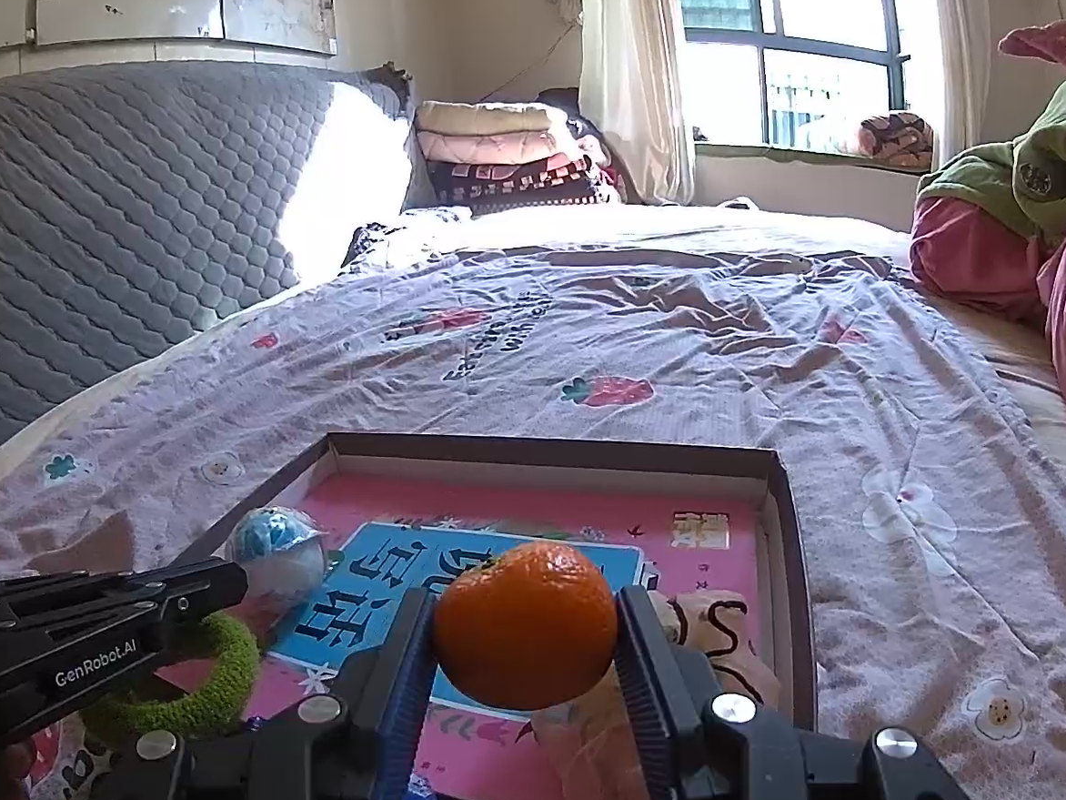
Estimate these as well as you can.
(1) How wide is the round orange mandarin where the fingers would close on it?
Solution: 37 millimetres.
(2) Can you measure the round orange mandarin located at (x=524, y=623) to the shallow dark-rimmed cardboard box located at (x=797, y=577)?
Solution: 160 millimetres.
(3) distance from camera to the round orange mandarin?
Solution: 100 millimetres.
